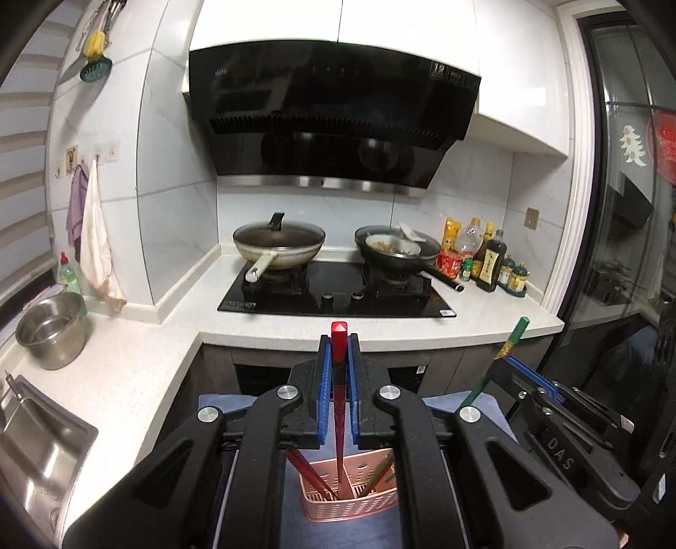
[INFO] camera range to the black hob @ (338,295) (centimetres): 86.7
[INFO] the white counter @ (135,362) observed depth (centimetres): 45.2
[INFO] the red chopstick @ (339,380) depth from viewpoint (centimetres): 11.8
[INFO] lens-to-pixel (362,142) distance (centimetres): 86.0
